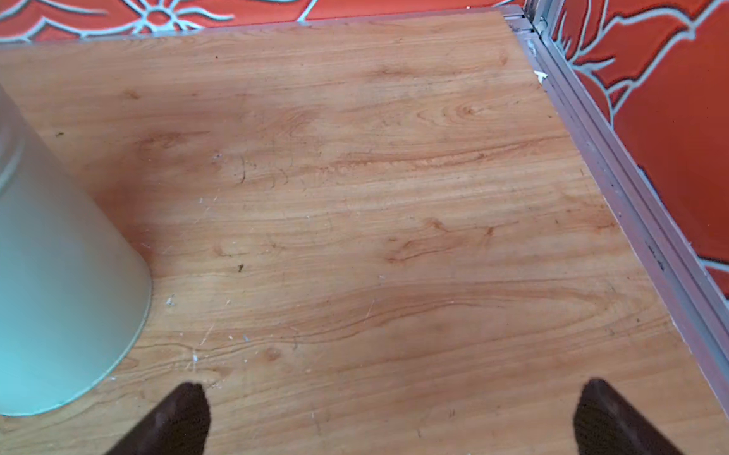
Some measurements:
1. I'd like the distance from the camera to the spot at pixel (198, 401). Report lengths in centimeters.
I'd say 10 centimeters.
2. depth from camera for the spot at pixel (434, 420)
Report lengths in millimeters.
Its depth is about 258 millimeters.
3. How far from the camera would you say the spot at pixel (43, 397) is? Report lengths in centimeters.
Roughly 26 centimeters from the viewpoint.
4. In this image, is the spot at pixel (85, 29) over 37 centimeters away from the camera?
Yes.
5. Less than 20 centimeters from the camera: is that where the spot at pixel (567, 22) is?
No.
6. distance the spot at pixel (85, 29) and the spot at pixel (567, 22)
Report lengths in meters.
Close to 0.57 meters.
